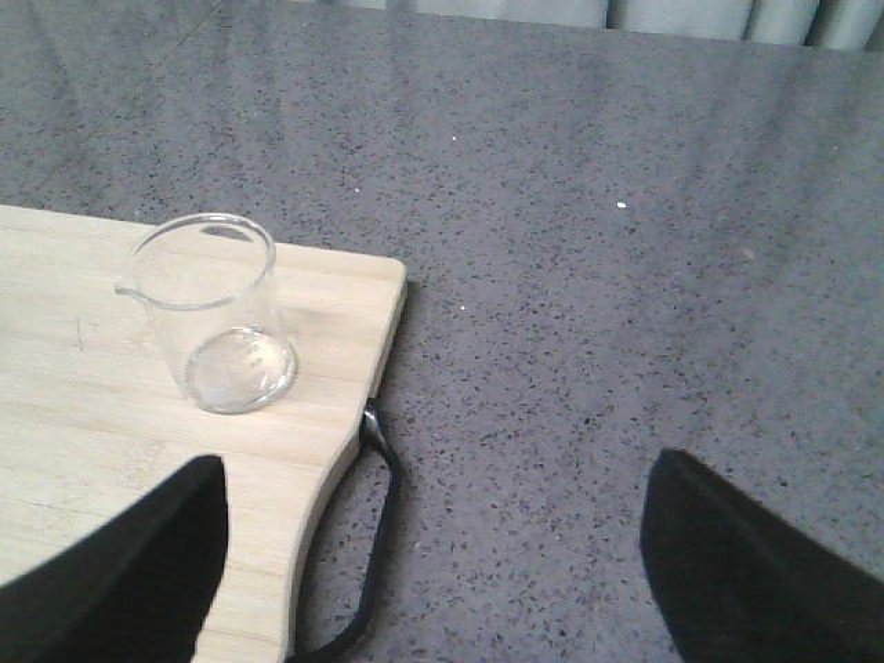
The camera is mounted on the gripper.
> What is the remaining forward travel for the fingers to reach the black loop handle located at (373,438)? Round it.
approx. 13 cm
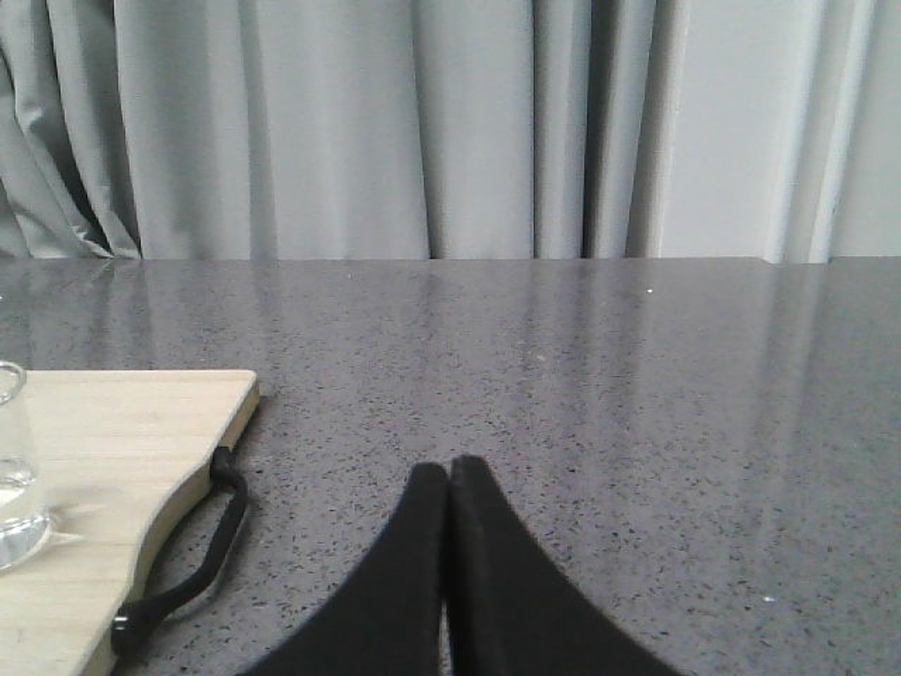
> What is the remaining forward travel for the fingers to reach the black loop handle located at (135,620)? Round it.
approx. 7 cm
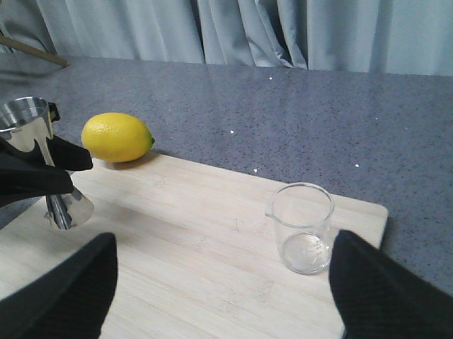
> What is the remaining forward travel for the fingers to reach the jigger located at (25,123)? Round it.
approx. 15 cm
